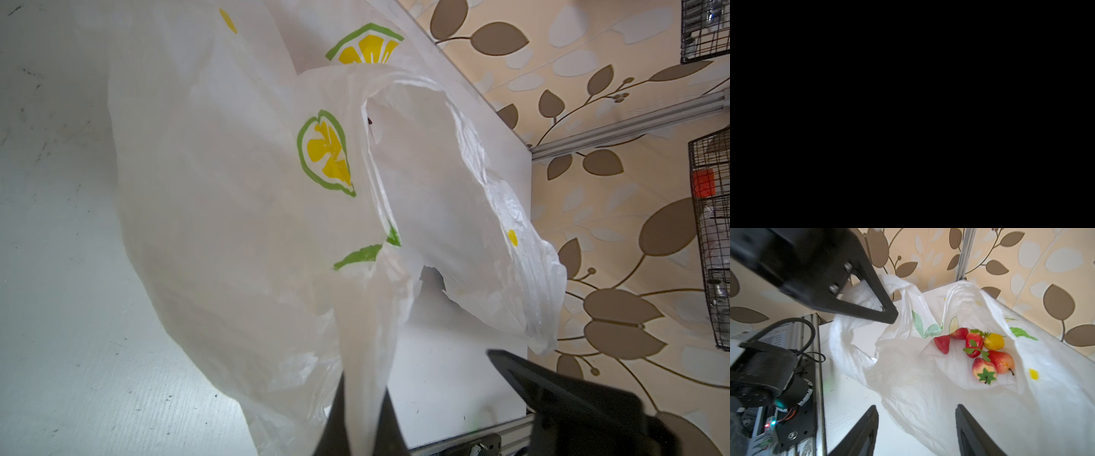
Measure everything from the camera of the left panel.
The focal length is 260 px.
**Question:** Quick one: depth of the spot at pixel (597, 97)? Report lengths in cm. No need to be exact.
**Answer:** It's roughly 62 cm from the lens.

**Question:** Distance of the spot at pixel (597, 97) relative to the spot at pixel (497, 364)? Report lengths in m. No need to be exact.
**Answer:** Roughly 0.77 m.

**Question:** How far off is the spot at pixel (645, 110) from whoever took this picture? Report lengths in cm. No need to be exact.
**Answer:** 63 cm from the camera.

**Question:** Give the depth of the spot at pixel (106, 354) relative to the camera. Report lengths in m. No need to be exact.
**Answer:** About 0.21 m from the camera.

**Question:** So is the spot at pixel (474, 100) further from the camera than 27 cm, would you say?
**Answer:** Yes

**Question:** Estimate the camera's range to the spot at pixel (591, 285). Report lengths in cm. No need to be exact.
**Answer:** Somewhere near 66 cm.

